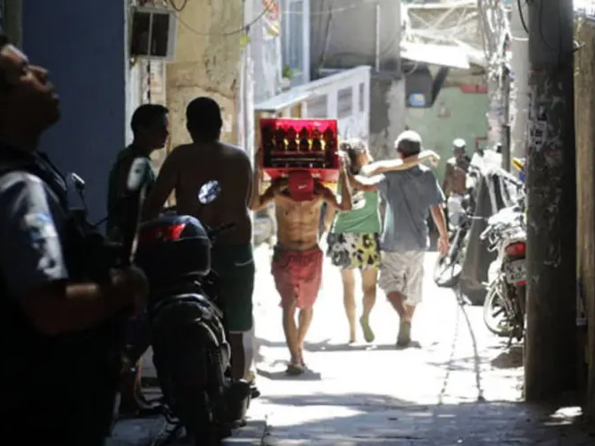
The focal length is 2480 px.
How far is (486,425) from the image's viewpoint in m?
13.8

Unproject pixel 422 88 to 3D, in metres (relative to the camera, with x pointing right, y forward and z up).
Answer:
(3.09, 61.43, 3.32)

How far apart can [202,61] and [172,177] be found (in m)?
9.58

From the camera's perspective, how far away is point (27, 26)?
15270 mm

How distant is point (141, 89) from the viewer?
19.2 meters

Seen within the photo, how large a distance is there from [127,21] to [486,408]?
3313 millimetres

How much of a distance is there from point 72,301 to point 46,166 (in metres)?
0.57

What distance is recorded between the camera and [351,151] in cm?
2344

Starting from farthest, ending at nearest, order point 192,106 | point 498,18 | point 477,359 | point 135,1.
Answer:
point 498,18 → point 477,359 → point 135,1 → point 192,106

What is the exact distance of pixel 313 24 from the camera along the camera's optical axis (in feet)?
178

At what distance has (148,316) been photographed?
1095 centimetres

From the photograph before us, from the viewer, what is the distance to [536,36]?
49.7 ft

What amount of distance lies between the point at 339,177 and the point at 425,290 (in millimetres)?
11953

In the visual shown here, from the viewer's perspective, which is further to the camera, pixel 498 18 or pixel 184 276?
pixel 498 18

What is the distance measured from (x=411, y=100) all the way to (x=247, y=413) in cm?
4731

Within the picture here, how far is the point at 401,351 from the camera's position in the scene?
22935 millimetres

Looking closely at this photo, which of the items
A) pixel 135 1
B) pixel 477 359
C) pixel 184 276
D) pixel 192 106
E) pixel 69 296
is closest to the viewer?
pixel 69 296

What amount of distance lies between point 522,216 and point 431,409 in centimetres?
715

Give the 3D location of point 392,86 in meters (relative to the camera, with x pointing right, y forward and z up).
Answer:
(2.13, 55.96, 3.07)

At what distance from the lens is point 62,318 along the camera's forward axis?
19.6 feet

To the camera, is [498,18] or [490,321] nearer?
[490,321]

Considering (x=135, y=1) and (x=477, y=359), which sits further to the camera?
(x=477, y=359)

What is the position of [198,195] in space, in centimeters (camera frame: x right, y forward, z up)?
(-52, 1310, 14)
